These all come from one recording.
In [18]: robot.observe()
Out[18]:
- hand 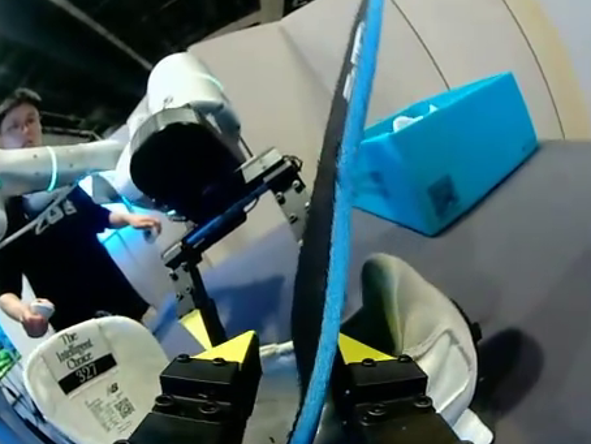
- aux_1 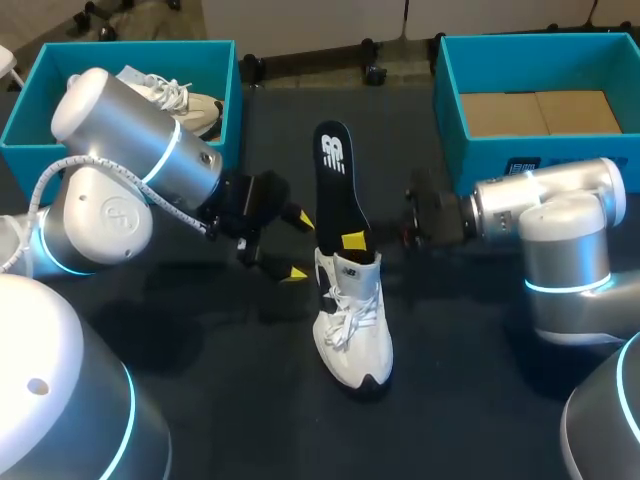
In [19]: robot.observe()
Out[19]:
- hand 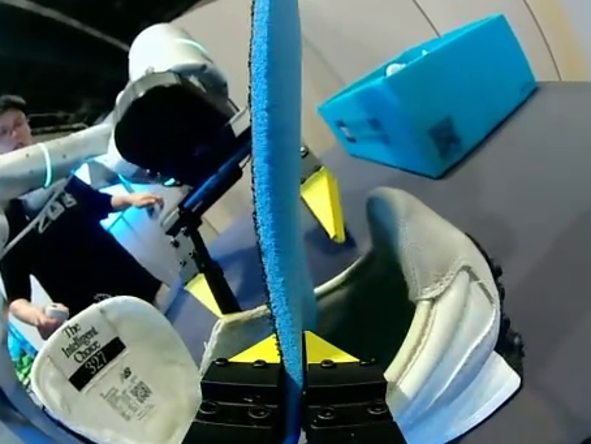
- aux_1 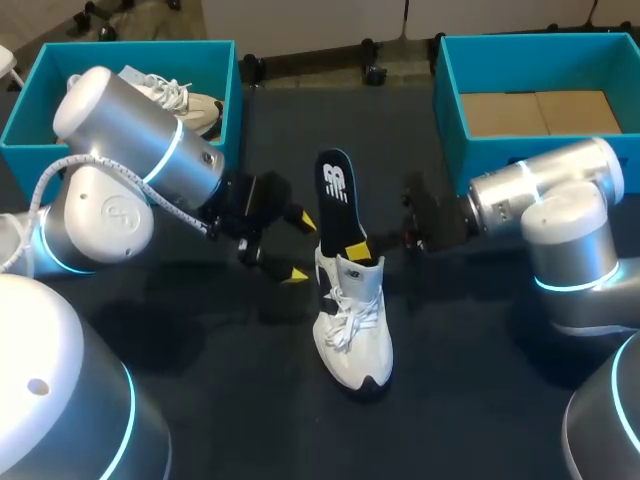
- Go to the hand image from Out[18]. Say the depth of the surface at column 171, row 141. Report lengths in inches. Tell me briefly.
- Maybe 5.9 in.
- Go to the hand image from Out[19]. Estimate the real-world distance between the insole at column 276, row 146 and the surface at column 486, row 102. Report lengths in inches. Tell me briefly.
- Roughly 14.6 in in a straight line.
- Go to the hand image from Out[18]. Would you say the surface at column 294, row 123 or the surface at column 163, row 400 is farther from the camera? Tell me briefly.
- The surface at column 294, row 123, it's more distant.
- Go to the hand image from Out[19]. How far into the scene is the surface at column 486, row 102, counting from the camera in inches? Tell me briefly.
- Somewhere near 11.2 in.
